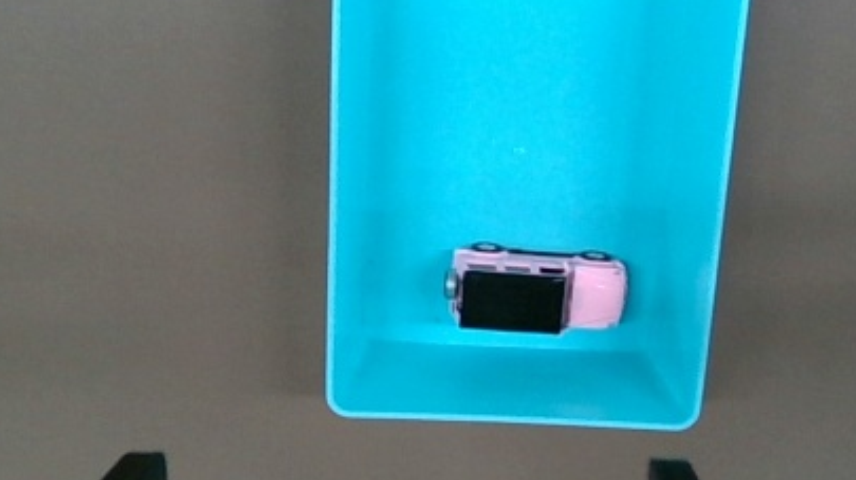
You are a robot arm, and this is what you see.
* **the bin at 400,134 distance from fingertips (centimetres):** 43.3
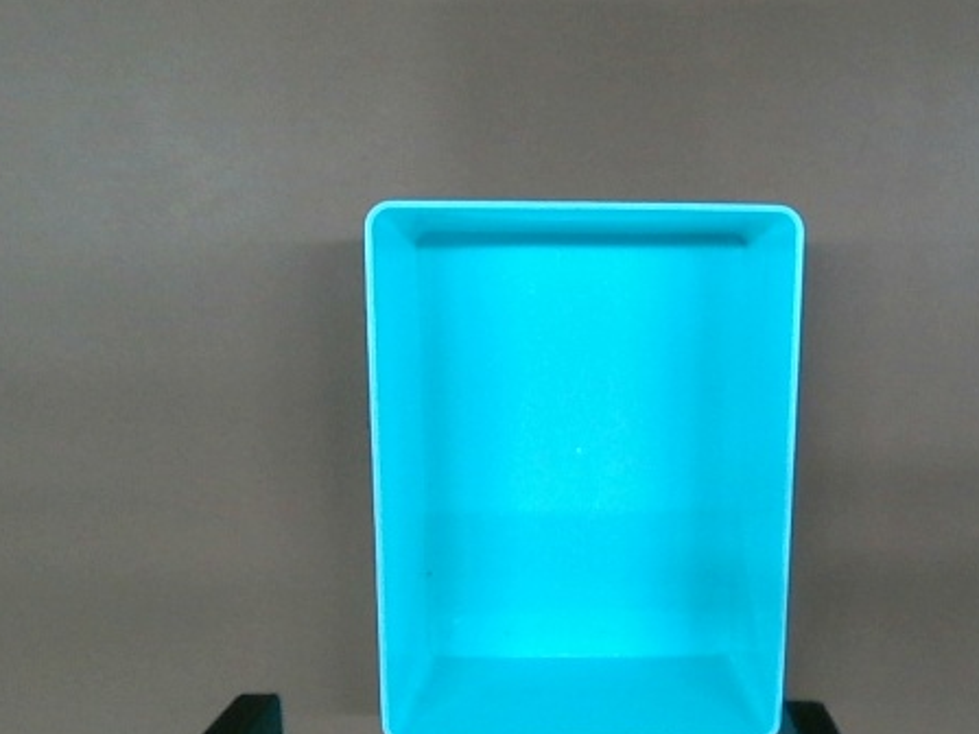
* **the bin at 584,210 distance from fingertips (centimetres):** 34.5
